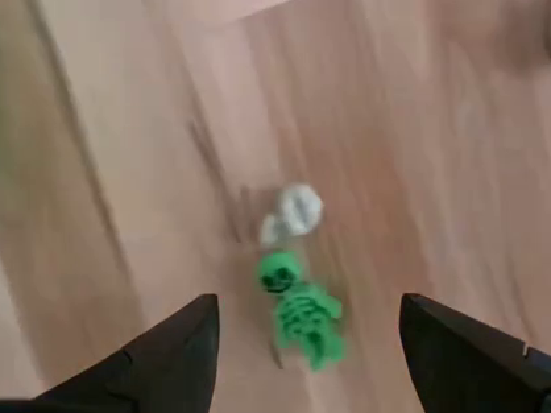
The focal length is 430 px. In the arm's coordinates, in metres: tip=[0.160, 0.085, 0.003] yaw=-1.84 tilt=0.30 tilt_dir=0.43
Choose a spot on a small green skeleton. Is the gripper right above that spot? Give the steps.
Small green skeleton: at (307, 312)
Where the gripper would land: (319, 302)
Error right in the picture ≈ -0.003 m
Error up in the picture ≈ -0.003 m
Picture right, in the arm's axes = (cos(yaw), sin(yaw)) = (cos(-1.84), sin(-1.84)) = (-0.266, -0.964)
Picture up, in the arm's axes = (-sin(yaw), cos(yaw)) = (0.964, -0.266)
Move = error right · picture right + error up · picture up = -0.003 · (-0.266, -0.964) + (-0.003) · (0.964, -0.266) = (-0.002, 0.004) m
Target = tip + move = (0.160, 0.085) + (-0.002, 0.004) = (0.158, 0.089) m
Length of the move = √((-0.002)² + 0.004²) = 0.004 m
Lined up (within 0.02 m)? 0.004 < 0.02, so yes
